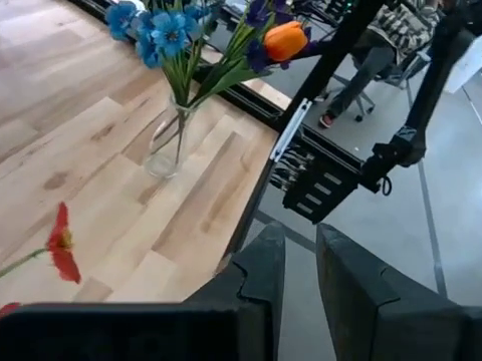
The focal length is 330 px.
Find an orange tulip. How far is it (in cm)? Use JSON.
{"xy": [284, 39], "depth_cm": 34.9}
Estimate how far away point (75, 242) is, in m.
0.401
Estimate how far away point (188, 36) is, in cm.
30.5
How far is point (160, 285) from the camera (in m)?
0.418
